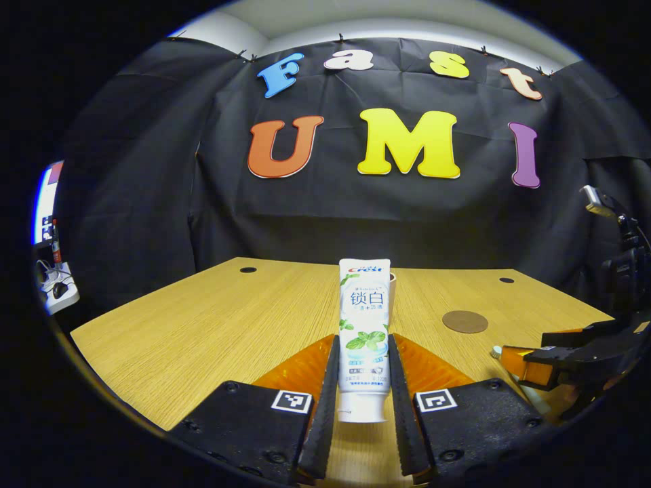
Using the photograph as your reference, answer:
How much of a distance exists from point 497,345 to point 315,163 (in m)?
0.731

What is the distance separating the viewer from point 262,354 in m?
0.251

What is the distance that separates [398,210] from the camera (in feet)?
2.089

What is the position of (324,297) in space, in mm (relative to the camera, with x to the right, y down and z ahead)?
(-5, 128, 451)

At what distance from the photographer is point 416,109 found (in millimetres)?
576

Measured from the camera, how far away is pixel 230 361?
0.225 metres

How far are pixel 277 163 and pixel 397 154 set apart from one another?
0.408 meters

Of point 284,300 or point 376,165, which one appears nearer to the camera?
point 284,300

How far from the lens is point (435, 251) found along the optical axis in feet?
2.088

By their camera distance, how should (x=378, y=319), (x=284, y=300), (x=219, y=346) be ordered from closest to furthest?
(x=378, y=319) < (x=219, y=346) < (x=284, y=300)

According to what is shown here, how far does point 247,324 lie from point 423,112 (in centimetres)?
85.1

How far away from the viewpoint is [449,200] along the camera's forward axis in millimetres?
586

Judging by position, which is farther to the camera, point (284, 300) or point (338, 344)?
point (284, 300)

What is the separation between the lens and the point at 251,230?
0.749m

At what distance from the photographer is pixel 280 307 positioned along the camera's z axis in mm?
397

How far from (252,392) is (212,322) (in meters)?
0.313

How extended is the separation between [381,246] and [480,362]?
515 millimetres

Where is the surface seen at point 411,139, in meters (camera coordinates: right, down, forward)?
(0.265, -0.397, 0.596)

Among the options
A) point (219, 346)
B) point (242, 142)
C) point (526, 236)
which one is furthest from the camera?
point (242, 142)

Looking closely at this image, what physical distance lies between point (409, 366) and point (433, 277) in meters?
0.530

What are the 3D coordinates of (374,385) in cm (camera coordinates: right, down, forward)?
(2.4, 9.1, 9.6)

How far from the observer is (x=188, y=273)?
732 mm

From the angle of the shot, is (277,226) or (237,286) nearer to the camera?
(237,286)
